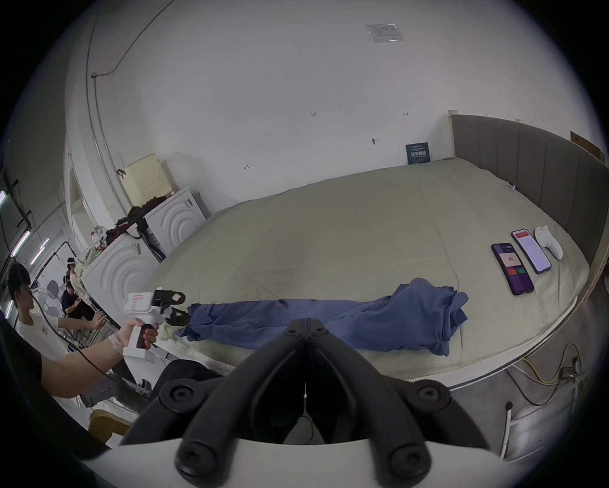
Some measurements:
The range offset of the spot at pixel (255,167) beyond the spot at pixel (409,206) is 29.0 in.
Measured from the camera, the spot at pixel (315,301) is 15.1 in away.
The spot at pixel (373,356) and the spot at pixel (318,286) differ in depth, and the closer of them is the spot at pixel (373,356).
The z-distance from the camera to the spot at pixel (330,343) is 3.0 in.
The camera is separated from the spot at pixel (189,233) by 53.2 in.
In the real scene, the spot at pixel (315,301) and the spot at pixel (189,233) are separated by 56.0 in, point to point.
